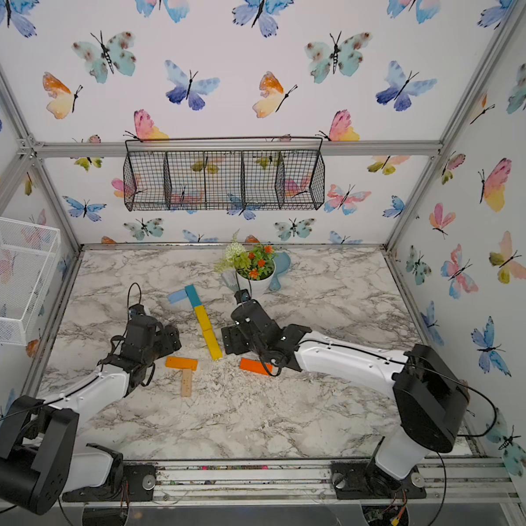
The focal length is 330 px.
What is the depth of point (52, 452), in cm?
42.5
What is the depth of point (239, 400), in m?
0.878
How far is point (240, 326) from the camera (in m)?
0.683
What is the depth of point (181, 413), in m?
0.858
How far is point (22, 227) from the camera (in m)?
0.775
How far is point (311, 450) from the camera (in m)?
0.805
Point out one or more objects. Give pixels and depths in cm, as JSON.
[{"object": "teal block", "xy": [190, 289], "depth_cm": 111.1}, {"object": "natural wood block", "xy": [186, 373], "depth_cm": 91.6}, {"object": "white mesh basket", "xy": [7, 273], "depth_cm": 89.3}, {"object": "artificial green orange plant", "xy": [255, 263], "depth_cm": 98.3}]
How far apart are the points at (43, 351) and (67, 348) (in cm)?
10.3
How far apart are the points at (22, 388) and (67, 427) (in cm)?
64.2
